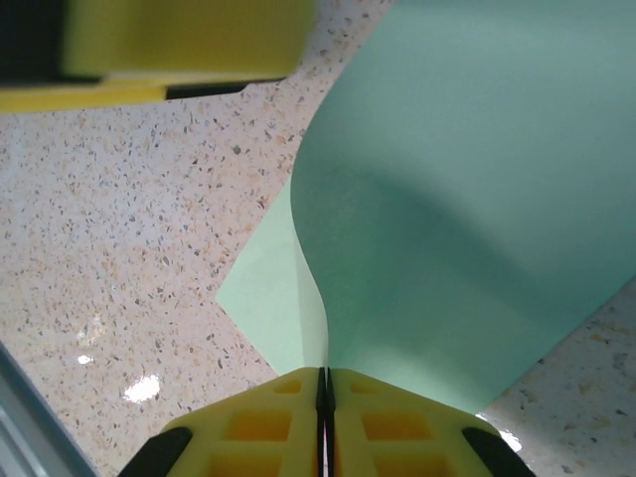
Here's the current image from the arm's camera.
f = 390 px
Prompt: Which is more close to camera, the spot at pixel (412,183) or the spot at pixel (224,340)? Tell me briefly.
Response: Closer: the spot at pixel (412,183)

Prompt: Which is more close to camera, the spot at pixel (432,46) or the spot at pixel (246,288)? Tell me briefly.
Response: Closer: the spot at pixel (432,46)

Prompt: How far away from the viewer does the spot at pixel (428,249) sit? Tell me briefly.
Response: Roughly 12 centimetres.

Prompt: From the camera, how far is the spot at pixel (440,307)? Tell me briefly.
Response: 12 centimetres, roughly.

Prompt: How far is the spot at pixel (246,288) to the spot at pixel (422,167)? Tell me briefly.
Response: About 8 centimetres.

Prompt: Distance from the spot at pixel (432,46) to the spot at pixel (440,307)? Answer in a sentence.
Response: It comes to 8 centimetres.

